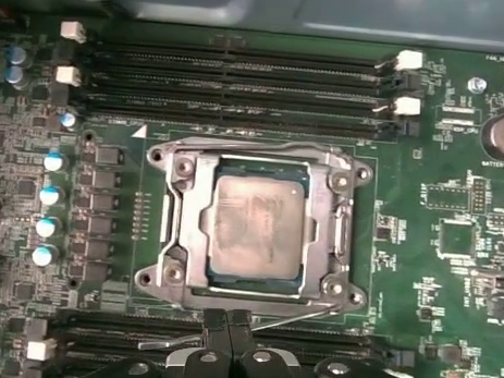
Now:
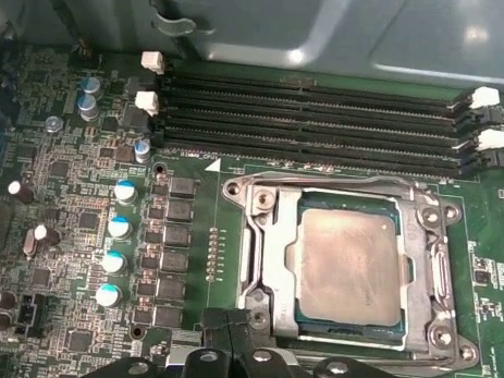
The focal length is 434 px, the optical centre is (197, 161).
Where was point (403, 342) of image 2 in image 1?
[299, 292]
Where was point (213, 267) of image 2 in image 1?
[138, 227]
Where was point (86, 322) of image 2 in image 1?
[29, 276]
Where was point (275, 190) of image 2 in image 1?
[195, 158]
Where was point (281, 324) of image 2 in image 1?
[193, 277]
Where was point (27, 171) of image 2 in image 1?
out of view
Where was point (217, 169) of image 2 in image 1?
[143, 135]
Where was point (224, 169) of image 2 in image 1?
[150, 135]
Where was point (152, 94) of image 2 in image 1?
[72, 68]
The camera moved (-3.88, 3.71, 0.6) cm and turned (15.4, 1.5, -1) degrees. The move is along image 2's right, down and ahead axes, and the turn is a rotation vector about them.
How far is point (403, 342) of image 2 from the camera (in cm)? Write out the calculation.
Same point in image 1: (299, 292)
Lens distortion: small
With the camera's turn undone = (299, 292) rotated by (-15.4, -1.5, 1) degrees = (296, 435)
Shift in x = 296 - 403 = -107 px
Pixels from centre = 296 - 197 = 99 px
Depth = (focal length × move right - pixels from centre × move ahead) / shift = (434 × (-3.88) - 99 × 0.6) / (-107) = (-1683.92 - 59.4) / (-107) = -1743.32 / (-107) = 16.3 cm
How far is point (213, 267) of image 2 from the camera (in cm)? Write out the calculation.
Same point in image 1: (138, 227)
Lens distortion: small
With the camera's turn undone = (138, 227) rotated by (-15.4, -1.5, 1) degrees = (119, 354)
Shift in x = 119 - 213 = -94 px
Pixels from centre = 119 - 197 = -78 px
Depth = (focal length × move right - pixels from centre × move ahead) / shift = (434 × (-3.88) - (-78) × 0.6) / (-94) = (-1683.92 - (-46.8)) / (-94) = -1637.12 / (-94) = 17.4 cm
